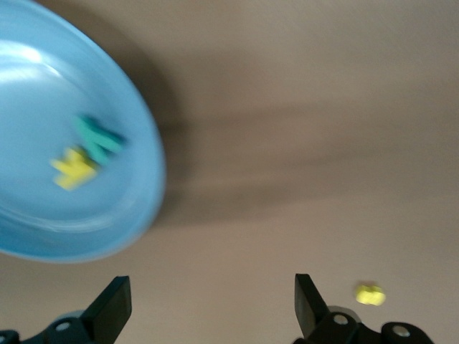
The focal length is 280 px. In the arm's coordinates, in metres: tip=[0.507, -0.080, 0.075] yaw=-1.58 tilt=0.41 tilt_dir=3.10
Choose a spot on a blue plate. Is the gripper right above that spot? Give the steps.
Blue plate: pixel (58, 78)
Where the gripper would land: (220, 200)
Error right in the image ≈ -0.105 m
Error up in the image ≈ 0.103 m
Image right, in the arm's axes = (cos(yaw), sin(yaw)) = (cos(-1.58), sin(-1.58)) = (-0.009, -1.000)
Image up, in the arm's axes = (-sin(yaw), cos(yaw)) = (1.000, -0.009)
Move = error right * image right + error up * image up = -0.105 * (-0.009, -1.000) + 0.103 * (1.000, -0.009) = (0.104, 0.104) m
Target = tip + move = (0.507, -0.080) + (0.104, 0.104) = (0.611, 0.024) m
Length of the move = sqrt(0.104^2 + 0.104^2) = 0.147 m
Lined up (within 0.02 m)? 0.147 >= 0.02, so no
